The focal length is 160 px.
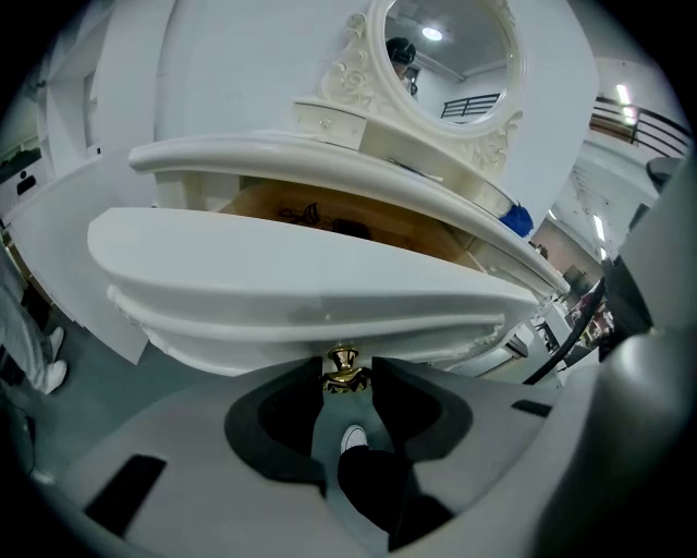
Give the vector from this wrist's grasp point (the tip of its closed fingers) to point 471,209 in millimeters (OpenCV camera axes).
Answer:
(133, -134, 45)

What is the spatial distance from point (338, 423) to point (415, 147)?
976 millimetres

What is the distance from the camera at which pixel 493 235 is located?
17.5cm

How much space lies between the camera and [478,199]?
407 millimetres

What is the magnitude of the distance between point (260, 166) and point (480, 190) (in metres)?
0.58

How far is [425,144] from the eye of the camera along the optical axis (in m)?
0.32

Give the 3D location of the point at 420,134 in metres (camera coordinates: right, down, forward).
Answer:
(0.218, -0.432, 0.371)

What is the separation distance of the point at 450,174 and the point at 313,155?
0.52 metres

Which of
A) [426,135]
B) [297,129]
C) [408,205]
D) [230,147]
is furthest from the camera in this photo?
[426,135]

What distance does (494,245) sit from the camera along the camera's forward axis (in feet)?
0.64

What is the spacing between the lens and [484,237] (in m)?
0.18

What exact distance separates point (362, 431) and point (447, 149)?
1019 mm

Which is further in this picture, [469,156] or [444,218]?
[469,156]

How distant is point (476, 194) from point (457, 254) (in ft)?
1.23

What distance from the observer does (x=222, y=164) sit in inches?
4.06

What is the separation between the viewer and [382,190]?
0.13 meters

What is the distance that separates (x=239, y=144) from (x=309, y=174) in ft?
0.21

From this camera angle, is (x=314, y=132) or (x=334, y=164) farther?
(x=314, y=132)

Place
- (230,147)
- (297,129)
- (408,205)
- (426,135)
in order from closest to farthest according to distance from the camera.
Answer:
(230,147), (408,205), (297,129), (426,135)

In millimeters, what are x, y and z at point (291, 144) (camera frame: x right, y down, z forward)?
(-44, -105, 103)

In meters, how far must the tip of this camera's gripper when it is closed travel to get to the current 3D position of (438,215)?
0.16

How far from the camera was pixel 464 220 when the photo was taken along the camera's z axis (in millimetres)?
161

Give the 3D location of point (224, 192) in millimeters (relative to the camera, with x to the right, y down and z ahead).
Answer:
(-154, -110, 164)

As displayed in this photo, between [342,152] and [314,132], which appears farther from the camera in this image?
[314,132]

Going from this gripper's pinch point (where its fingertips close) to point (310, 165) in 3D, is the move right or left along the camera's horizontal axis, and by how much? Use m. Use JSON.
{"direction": "left", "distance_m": 0.036}

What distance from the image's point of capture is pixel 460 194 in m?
0.46
